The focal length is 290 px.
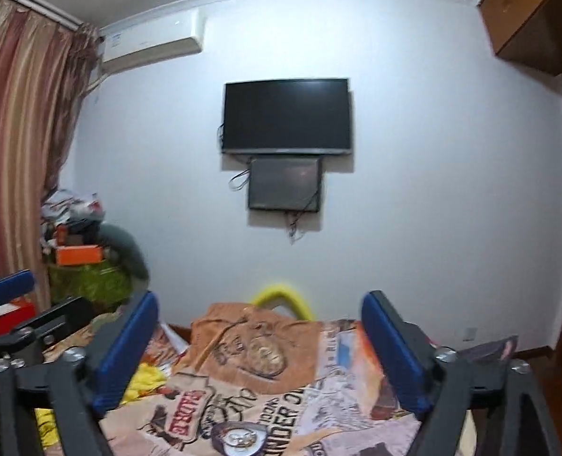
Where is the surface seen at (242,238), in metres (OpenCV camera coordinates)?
(-0.224, 0.059, 1.686)

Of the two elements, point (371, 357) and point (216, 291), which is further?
point (216, 291)

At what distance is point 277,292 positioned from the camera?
1.632 metres

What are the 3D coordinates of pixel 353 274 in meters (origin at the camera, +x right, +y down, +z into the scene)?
(0.408, 0.257, 1.587)

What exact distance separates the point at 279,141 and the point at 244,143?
0.195 metres

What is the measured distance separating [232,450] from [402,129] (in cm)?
163.0

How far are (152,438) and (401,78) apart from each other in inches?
74.78

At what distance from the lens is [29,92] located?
49.02 inches

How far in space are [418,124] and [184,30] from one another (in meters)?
1.579

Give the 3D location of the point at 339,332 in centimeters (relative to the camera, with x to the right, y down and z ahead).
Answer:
(20.8, 36.5, 97.0)

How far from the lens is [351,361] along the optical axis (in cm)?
81.1

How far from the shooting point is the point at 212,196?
5.583ft

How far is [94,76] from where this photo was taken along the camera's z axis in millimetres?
1820

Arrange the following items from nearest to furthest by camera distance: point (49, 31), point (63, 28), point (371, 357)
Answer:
point (371, 357)
point (49, 31)
point (63, 28)

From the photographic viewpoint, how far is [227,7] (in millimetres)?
1596

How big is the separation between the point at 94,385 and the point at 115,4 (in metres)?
2.502

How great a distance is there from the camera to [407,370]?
3.82 inches

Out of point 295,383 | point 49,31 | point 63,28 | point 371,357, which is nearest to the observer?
point 295,383

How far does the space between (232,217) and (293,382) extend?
1.126 m

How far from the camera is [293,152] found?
1.529 meters

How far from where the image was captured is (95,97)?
1.837m

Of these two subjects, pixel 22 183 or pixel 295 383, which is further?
pixel 22 183

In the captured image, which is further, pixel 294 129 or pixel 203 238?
pixel 203 238
